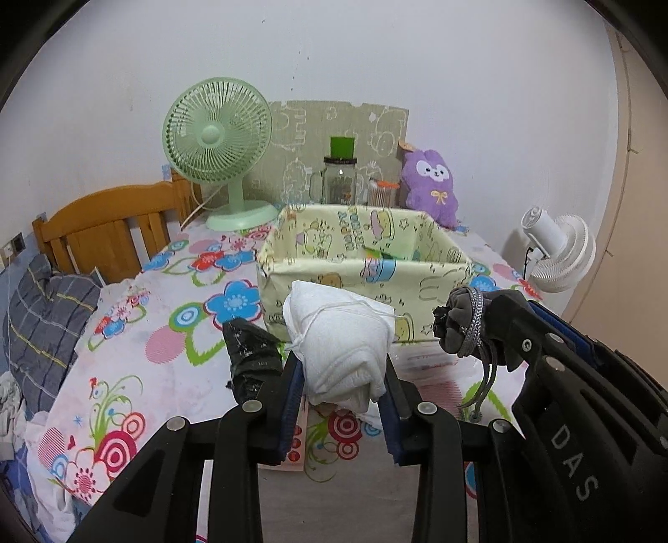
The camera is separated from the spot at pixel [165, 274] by 36 cm.
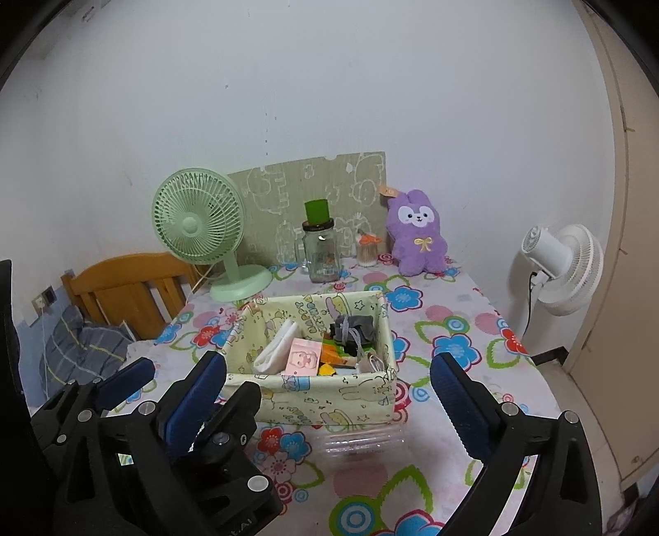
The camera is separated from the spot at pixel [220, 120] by 54 cm.
